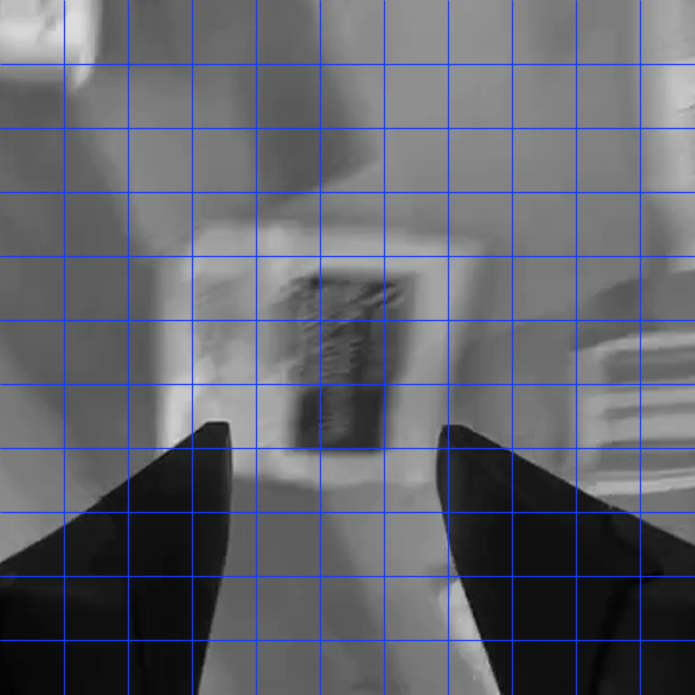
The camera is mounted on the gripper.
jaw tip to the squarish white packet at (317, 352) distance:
2 cm
